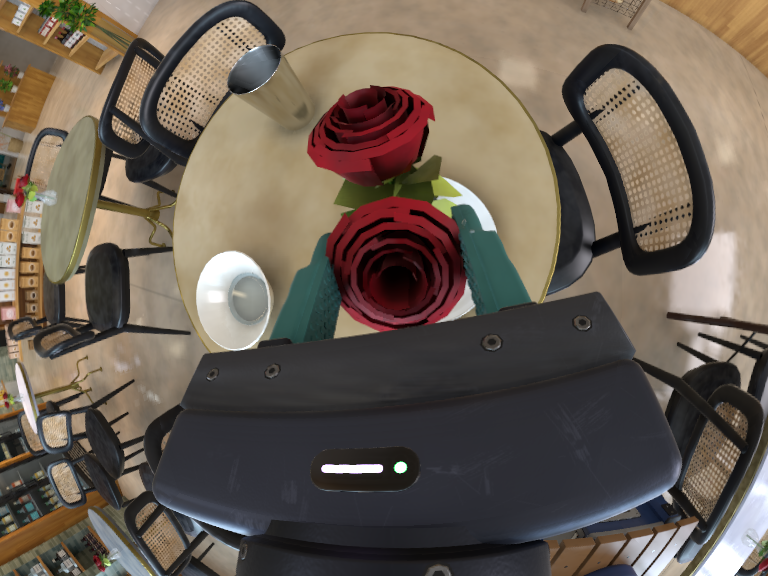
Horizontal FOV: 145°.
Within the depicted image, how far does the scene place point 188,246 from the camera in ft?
1.57

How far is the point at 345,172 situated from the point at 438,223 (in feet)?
0.16

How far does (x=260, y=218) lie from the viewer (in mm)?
446

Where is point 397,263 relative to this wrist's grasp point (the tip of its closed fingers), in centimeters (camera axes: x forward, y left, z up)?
(-3.3, 0.1, -1.7)

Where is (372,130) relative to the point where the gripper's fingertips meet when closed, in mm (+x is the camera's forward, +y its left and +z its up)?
(-36, 11, 39)

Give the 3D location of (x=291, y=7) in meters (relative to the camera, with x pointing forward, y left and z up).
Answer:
(1.235, 0.569, 1.726)

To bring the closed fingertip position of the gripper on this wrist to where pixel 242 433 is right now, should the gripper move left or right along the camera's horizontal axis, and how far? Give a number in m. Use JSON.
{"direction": "left", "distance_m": 0.037}

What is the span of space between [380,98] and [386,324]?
0.11 m

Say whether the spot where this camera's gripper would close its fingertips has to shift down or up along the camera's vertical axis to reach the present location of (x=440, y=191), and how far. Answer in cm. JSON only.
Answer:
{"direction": "up", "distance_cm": 3.2}

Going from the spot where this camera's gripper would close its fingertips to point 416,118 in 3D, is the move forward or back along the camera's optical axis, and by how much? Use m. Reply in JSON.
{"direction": "back", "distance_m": 0.034}

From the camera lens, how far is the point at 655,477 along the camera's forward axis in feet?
0.09

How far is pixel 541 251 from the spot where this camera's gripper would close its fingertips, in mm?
301

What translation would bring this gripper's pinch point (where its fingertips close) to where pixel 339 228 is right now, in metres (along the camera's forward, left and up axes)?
(-0.026, 0.025, -0.002)

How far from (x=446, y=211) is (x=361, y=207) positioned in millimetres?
76

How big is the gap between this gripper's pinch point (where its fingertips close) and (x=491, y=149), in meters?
0.32

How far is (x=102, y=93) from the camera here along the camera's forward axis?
1679mm

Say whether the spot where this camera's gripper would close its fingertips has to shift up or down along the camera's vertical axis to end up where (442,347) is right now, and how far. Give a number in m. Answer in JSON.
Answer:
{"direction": "down", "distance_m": 0.039}

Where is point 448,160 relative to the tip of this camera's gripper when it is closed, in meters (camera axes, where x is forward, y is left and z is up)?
(0.239, -0.083, 0.150)

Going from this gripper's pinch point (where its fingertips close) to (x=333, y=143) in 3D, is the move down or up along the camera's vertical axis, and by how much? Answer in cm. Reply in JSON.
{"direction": "up", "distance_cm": 3.8}

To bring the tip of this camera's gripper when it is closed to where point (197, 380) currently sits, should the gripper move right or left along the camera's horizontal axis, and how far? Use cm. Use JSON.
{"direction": "left", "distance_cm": 5.9}
